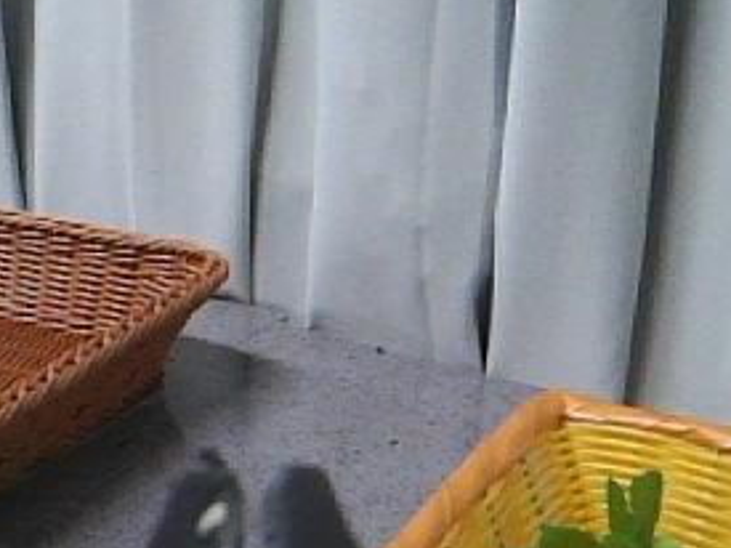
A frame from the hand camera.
measured depth of the surface at x=413, y=528 (mm) ... 463
the surface at x=392, y=365 depth value (mm) ... 760
depth reading for the surface at x=62, y=81 (mm) ... 837
